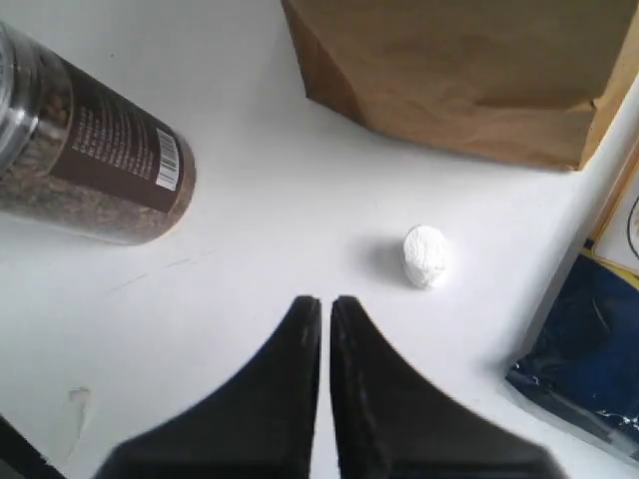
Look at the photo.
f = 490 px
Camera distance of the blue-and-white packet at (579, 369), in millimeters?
190 mm
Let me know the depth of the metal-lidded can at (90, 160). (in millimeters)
207 mm
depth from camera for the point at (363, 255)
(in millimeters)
243 mm
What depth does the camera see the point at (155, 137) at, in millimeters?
245 mm
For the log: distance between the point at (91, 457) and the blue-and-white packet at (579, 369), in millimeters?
241 mm
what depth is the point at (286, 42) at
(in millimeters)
284 mm
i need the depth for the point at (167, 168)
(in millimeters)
252 mm
